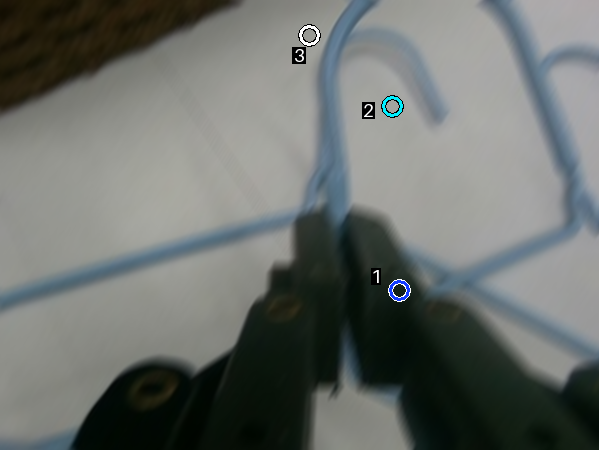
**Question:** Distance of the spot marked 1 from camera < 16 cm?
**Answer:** yes

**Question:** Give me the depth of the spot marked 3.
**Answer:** 21.1 cm

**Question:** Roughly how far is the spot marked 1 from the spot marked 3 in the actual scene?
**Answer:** 17.6 cm

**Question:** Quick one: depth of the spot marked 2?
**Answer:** 19.9 cm

